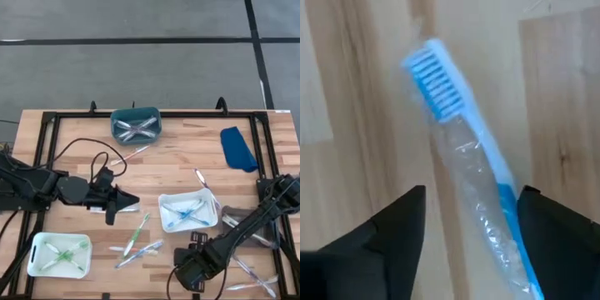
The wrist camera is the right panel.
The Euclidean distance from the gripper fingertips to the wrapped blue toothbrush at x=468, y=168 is 16mm.
